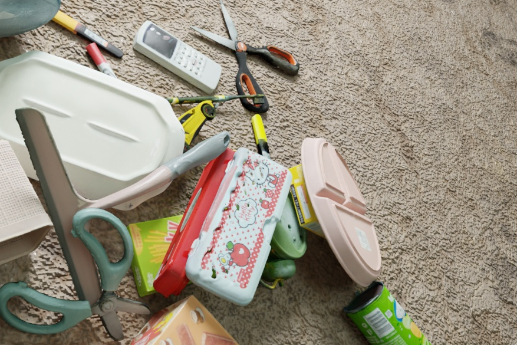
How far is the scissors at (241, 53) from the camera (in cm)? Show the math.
Edge pixels: (191, 26), (268, 104)
Real size across the line of sight ~ 19.0 cm
Apparent size = sqrt((268 - 191)**2 + (104 - 26)**2) = 110 px
Focal length ~ 540 px
Distance from the camera = focal length * real size / apparent size = 540 * 19.0 / 110 = 93.3 cm
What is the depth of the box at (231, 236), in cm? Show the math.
Edge pixels: (241, 148), (179, 291)
Real size across the line of sight ~ 18.9 cm
Apparent size = sqrt((241 - 179)**2 + (291 - 148)**2) = 156 px
Distance from the camera = focal length * real size / apparent size = 540 * 18.9 / 156 = 65.4 cm
